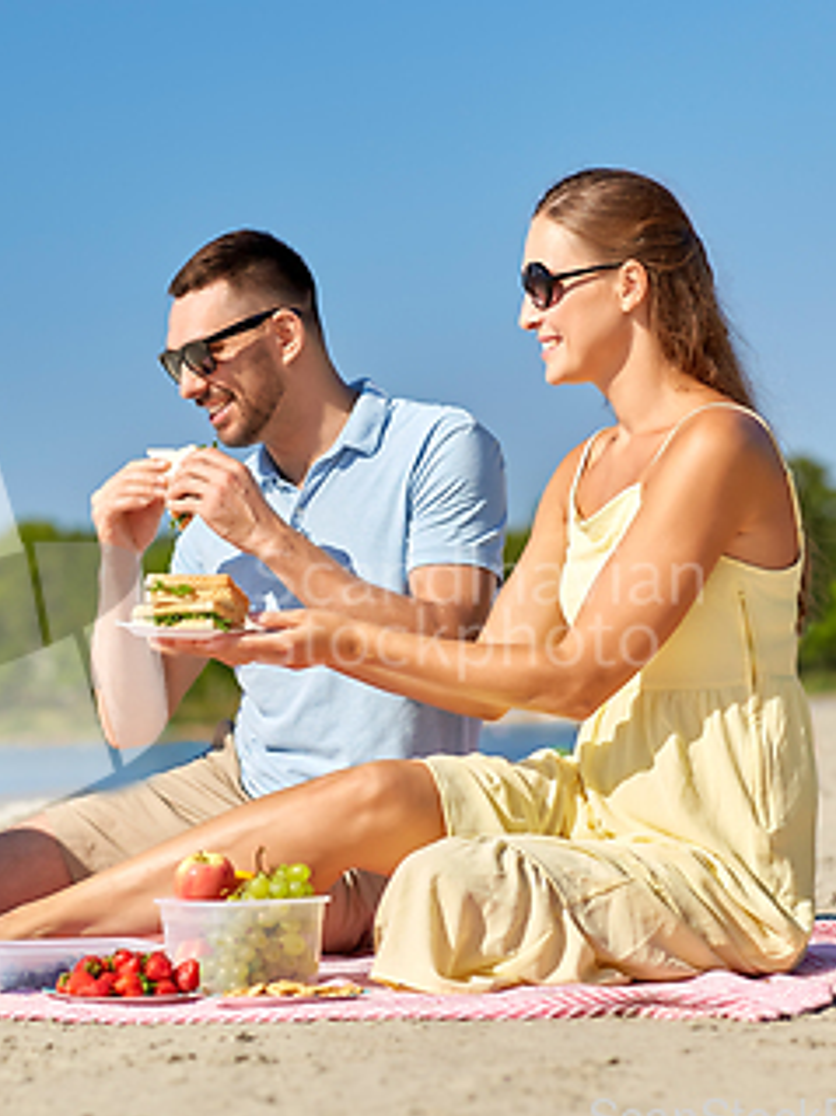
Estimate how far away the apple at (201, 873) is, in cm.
409.4
